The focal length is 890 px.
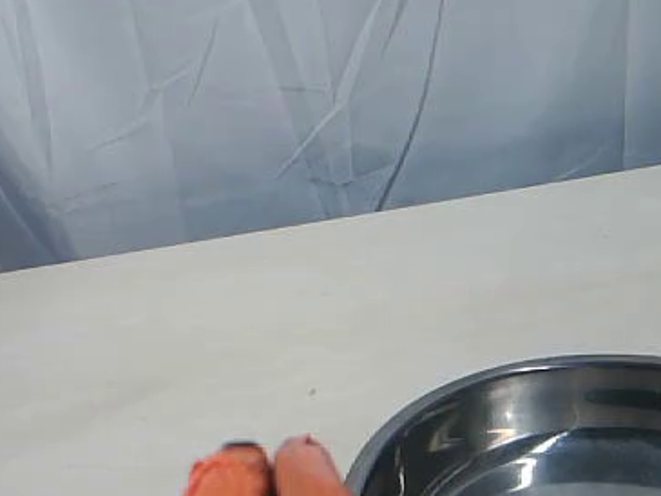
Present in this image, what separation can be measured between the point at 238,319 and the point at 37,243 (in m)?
0.29

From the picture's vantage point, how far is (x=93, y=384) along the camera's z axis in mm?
536

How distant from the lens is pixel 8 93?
2.390ft

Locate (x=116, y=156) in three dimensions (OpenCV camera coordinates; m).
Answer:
(-0.186, -0.080, 0.767)

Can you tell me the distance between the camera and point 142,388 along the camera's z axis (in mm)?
528

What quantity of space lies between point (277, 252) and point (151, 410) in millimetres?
217

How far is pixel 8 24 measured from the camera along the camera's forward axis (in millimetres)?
706

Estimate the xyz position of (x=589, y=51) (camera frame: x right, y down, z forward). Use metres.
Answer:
(0.223, -0.170, 0.803)

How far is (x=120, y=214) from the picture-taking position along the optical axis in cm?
79.2

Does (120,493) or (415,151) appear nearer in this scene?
(120,493)

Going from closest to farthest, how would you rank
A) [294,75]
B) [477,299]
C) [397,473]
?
[397,473] → [477,299] → [294,75]

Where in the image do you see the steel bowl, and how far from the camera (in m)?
[625, 493], 0.412 m

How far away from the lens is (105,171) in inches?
30.35

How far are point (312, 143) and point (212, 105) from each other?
0.313 ft

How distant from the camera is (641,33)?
805 mm

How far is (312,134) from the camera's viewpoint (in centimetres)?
79.1

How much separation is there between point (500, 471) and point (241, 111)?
44.3 centimetres

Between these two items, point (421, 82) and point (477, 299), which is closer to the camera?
point (477, 299)
